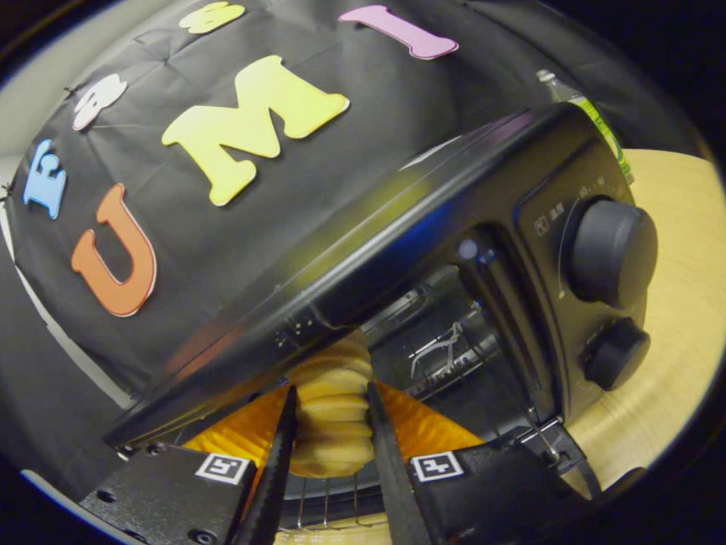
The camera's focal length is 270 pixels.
[INFO] the pastry at 331,411 depth (from camera): 11 centimetres
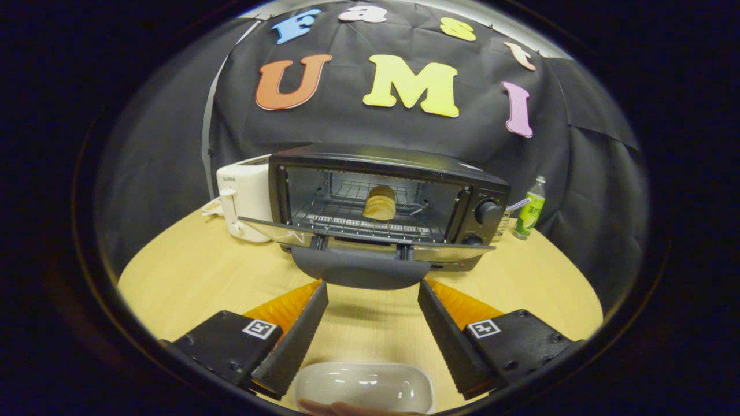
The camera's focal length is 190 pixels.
[INFO] the black toaster oven at 393,173 depth (from camera): 22 centimetres
